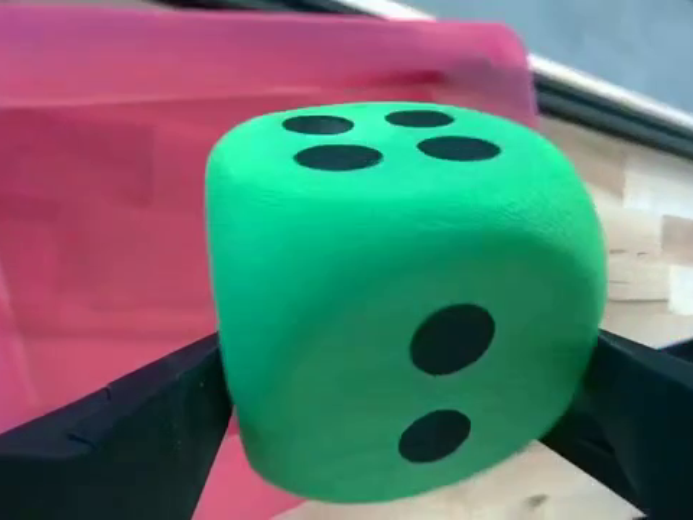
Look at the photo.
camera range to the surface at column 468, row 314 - 7.8 cm.
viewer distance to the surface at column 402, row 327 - 7.6 cm.
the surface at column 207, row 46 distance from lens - 20.0 cm.
